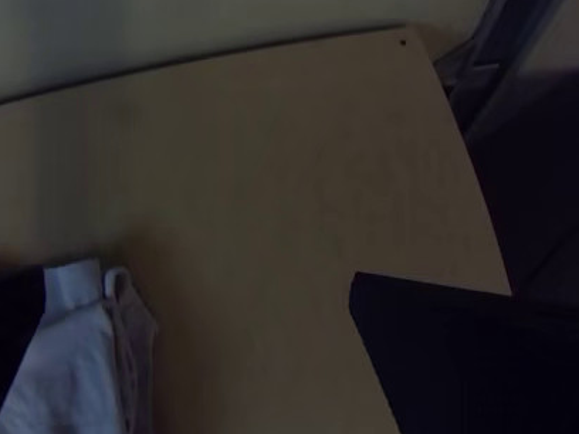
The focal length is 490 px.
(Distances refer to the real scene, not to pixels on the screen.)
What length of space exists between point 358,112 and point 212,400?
280 mm

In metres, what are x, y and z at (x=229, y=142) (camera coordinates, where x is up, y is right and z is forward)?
(0.066, -0.053, 0.428)

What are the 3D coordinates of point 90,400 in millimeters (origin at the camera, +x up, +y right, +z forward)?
(-148, -147, 338)

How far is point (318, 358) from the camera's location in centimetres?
37.7

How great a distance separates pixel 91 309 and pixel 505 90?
62.0 centimetres

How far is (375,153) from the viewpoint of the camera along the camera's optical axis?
430mm

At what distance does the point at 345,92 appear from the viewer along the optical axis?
447 millimetres

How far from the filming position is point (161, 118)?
43.3cm

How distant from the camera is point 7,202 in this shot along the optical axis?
40.1cm

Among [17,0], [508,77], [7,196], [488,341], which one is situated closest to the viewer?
[488,341]

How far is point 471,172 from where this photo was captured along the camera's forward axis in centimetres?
42.8

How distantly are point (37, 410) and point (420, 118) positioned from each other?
1.390 ft

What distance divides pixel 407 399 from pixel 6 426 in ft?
1.26

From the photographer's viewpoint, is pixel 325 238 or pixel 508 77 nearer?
pixel 325 238

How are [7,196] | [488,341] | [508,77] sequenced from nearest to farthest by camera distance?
[488,341] < [7,196] < [508,77]

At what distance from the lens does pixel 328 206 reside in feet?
1.36

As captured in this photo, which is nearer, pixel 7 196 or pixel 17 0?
pixel 17 0

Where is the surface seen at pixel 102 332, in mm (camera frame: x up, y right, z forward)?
(-90, -137, 343)

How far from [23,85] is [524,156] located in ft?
2.15

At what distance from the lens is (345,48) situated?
46.2 centimetres

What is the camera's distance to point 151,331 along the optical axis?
0.37 meters

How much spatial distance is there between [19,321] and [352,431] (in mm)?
330
